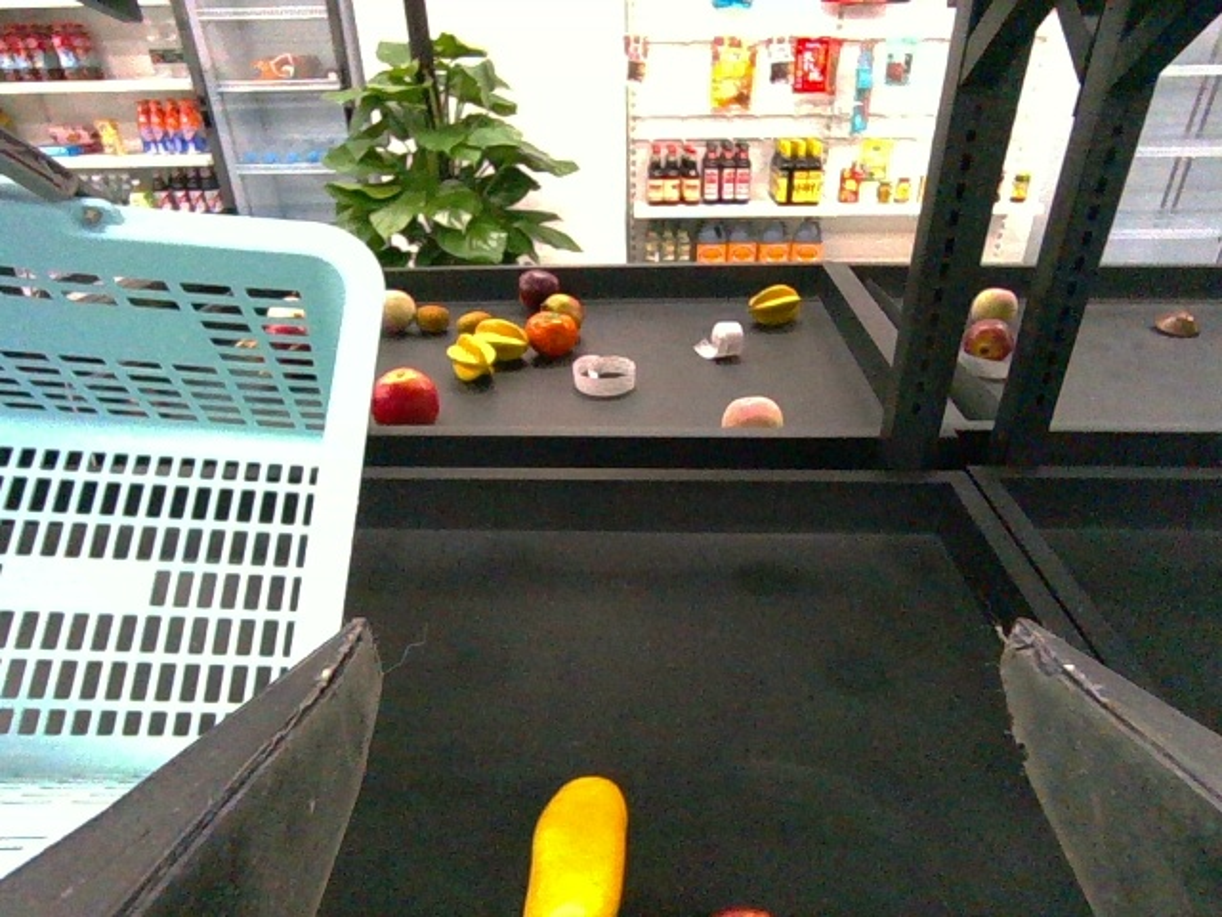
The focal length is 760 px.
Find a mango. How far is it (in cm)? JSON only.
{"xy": [577, 851], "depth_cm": 48.0}
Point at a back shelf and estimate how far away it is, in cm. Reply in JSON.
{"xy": [650, 411], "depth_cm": 109.5}
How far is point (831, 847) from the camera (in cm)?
52.8
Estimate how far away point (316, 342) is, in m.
0.375
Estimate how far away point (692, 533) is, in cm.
84.0
